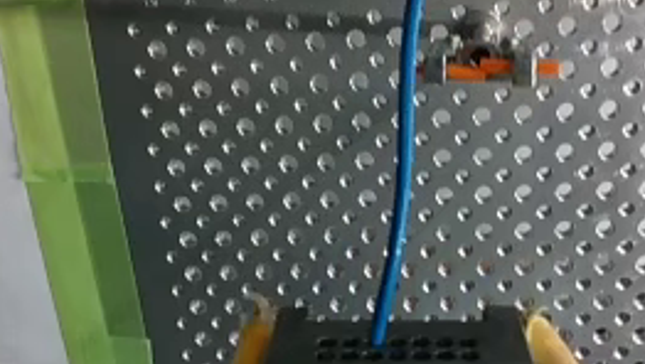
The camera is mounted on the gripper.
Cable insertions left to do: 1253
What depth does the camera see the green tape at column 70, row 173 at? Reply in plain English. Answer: In camera coordinates, the green tape at column 70, row 173 has a depth of 41.1 cm.
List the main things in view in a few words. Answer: dimpled metal surface, blue cable, green tape, orange and grey part, black slotted part
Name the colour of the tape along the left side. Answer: green
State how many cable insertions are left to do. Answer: There are 1253 cable insertions left to do.
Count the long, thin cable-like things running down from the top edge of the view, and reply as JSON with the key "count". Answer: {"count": 1}
